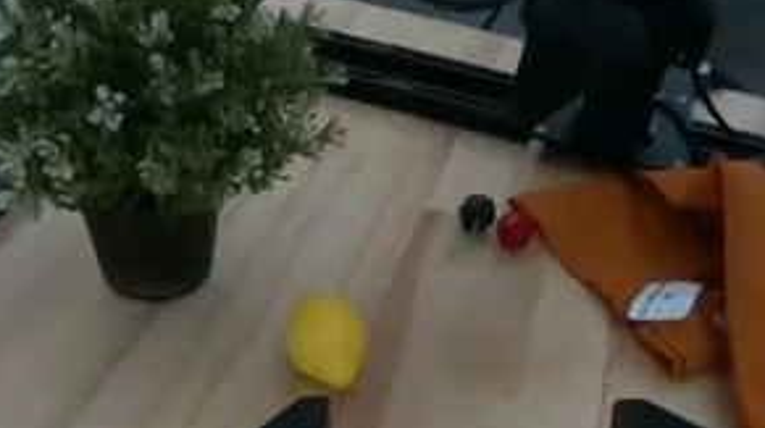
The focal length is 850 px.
(1) Looking from the camera, on which side of the potted plant would you find the yellow lemon, left or right?
Solution: right
(2) Would tapping the potted plant from the left move it closer to the middle of the image?
Solution: yes
(3) If the items were listed from top to bottom as they appear in the image, would the potted plant come before the yellow lemon?
Solution: yes
